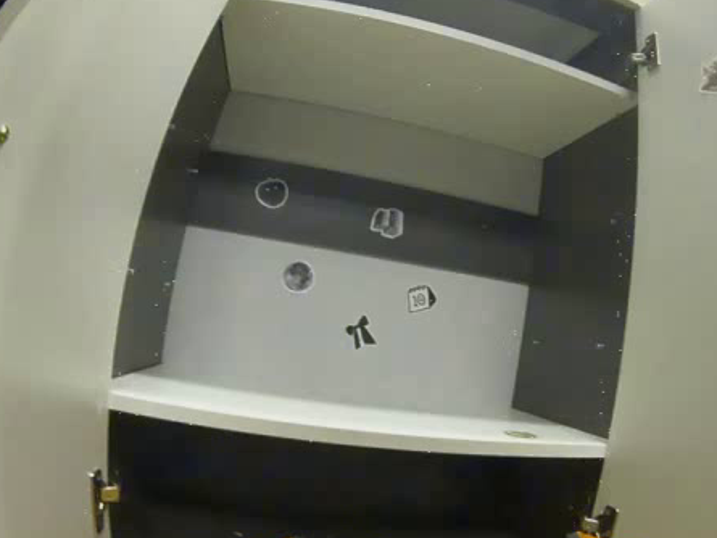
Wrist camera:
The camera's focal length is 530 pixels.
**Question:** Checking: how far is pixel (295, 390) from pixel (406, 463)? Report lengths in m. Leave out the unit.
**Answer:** 0.176

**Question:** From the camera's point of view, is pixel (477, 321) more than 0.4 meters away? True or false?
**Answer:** True

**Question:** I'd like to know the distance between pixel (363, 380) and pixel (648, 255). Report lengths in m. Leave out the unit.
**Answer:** 0.391

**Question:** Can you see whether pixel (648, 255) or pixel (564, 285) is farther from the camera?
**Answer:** pixel (564, 285)

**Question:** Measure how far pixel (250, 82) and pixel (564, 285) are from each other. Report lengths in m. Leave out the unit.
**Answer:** 0.503

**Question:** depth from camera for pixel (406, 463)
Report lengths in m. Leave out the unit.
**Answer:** 0.604

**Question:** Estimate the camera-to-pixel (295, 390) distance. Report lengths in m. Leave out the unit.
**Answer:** 0.636

